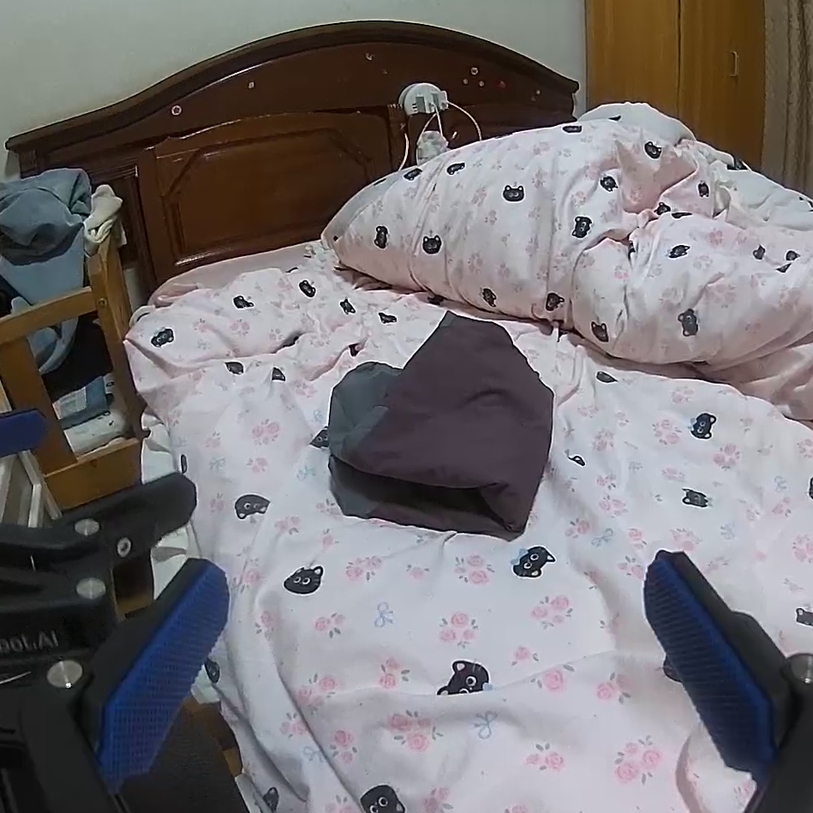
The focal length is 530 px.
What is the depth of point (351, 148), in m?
1.285
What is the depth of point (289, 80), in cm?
115.0
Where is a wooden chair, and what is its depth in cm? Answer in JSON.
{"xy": [26, 385], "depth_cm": 56.0}
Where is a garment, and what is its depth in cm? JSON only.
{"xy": [440, 447], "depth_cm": 41.8}
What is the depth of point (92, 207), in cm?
90.7
